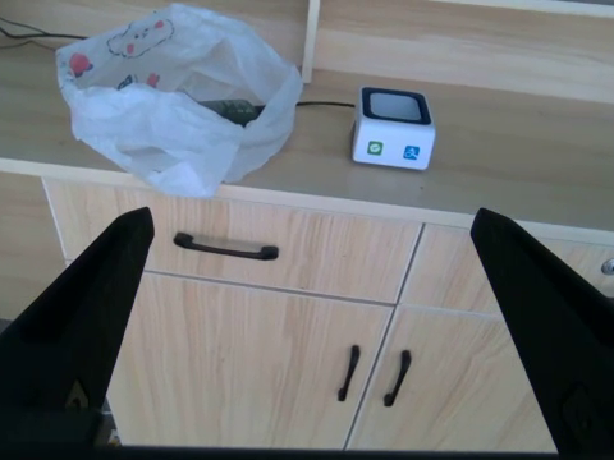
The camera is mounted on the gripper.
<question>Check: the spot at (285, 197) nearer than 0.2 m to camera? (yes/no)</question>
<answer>no</answer>
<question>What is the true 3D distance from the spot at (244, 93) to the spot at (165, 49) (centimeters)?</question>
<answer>12.6</answer>
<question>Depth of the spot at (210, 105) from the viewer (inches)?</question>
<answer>21.2</answer>
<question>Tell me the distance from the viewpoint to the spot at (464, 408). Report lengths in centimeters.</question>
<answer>65.8</answer>
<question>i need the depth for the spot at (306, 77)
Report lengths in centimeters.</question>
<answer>75.6</answer>
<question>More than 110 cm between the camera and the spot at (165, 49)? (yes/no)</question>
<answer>no</answer>
